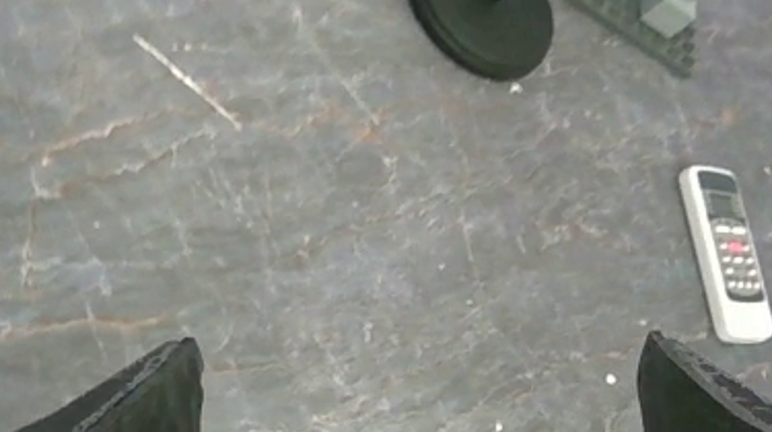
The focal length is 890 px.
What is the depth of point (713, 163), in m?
0.700
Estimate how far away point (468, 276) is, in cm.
52.3
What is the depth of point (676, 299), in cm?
62.1
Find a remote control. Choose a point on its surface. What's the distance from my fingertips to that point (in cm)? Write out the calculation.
Where the fingertips would meet: at (420, 366), depth ≈ 14.9 cm
Remote control: at (725, 249), depth ≈ 65.1 cm
Ahead = object depth - fingertip depth = 65.1 - 14.9 = 50.2 cm
Right of the fingertips ≈ 21.7 cm
Down from the fingertips ≈ -1.9 cm
Total distance = sqrt(ahead^2 + right^2 + down^2) = sqrt(50.2^2 + 21.7^2 + (-1.9)^2) = 54.7 cm
